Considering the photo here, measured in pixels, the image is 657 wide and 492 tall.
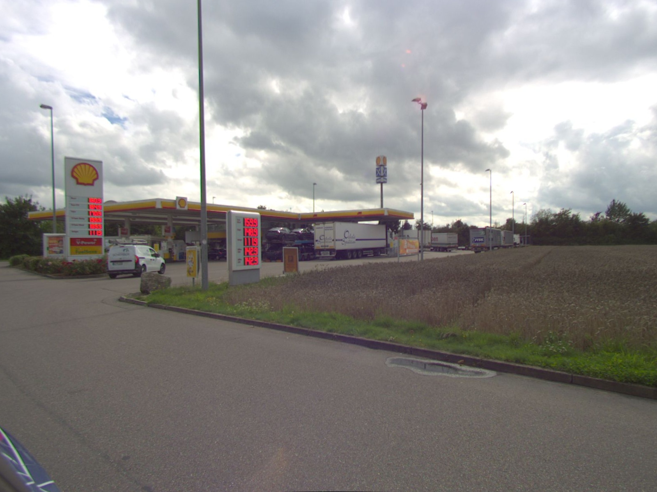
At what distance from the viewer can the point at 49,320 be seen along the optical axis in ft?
28.4

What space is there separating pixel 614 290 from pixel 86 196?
28031 millimetres

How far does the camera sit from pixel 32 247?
218 ft

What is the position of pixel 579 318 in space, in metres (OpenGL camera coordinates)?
(3.91, -1.10, -6.30)

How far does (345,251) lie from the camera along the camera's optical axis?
44840 mm

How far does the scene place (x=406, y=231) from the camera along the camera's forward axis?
74.2m

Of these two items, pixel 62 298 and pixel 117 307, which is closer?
pixel 117 307

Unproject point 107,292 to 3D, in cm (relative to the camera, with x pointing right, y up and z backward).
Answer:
(-799, -164, -1505)

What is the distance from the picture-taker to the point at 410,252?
28.8 m

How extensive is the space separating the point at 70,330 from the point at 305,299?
4687 mm

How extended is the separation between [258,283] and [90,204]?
19279mm

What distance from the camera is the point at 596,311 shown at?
5845mm

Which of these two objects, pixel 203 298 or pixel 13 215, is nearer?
pixel 203 298

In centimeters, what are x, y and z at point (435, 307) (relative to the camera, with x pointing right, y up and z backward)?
(192, -108, -734)

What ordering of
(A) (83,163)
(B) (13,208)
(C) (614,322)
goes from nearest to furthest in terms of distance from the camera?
(C) (614,322)
(A) (83,163)
(B) (13,208)

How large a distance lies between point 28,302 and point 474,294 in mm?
12291

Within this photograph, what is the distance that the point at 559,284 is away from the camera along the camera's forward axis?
856 cm

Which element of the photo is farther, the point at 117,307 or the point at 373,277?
the point at 373,277

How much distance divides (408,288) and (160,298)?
6.68 m

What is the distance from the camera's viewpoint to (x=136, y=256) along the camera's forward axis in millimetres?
22610

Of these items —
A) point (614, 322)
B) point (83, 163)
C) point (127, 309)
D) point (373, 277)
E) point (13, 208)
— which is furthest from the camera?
point (13, 208)

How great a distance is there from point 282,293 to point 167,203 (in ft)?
96.3

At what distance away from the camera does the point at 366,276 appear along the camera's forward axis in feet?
44.6
